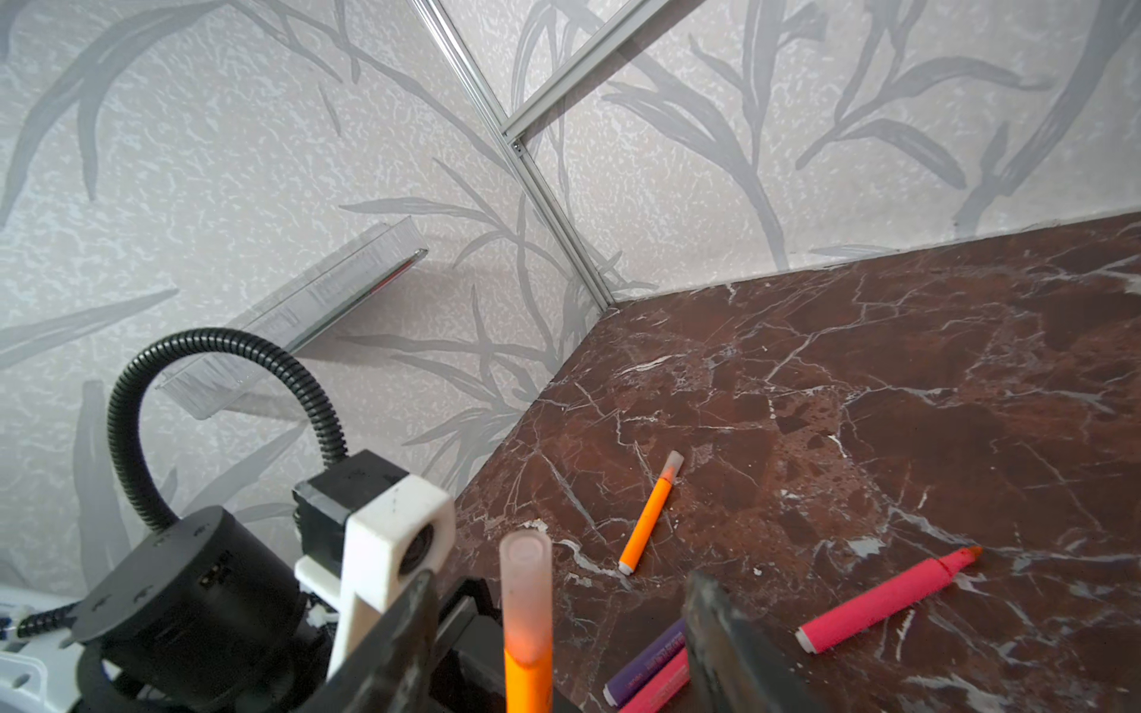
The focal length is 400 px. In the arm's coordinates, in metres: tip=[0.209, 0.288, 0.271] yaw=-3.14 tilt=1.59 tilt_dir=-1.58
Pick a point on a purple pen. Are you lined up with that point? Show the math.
Purple pen: at (646, 663)
Going straight down, the gripper lands: below the image
Error right in the image: about -0.079 m
Error up in the image: about 0.120 m
Image right, in the arm's axes = (cos(yaw), sin(yaw)) = (cos(-3.14), sin(-3.14)) = (-1.000, -0.002)
Image up, in the arm's axes = (-sin(yaw), cos(yaw)) = (0.002, -1.000)
Move = error right * image right + error up * image up = -0.079 * (-1.000, -0.002) + 0.120 * (0.002, -1.000) = (0.079, -0.120) m
New position = tip + move = (0.209, 0.288) + (0.079, -0.120) = (0.288, 0.168) m
Length of the move = sqrt(0.079^2 + (-0.120)^2) = 0.144 m
Lined up (within 0.02 m)? 0.144 >= 0.02, so no
